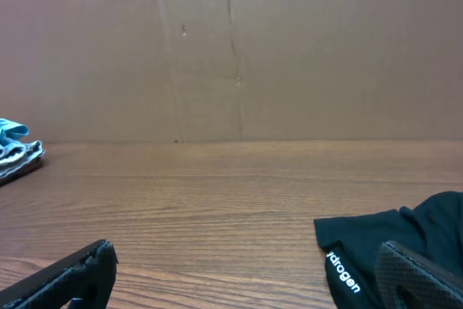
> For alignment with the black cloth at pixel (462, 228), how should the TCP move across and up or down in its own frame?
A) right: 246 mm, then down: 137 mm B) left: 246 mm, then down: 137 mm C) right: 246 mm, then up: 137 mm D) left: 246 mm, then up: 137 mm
A) right: 246 mm, then down: 137 mm
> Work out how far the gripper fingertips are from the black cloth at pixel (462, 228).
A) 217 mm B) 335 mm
B) 335 mm
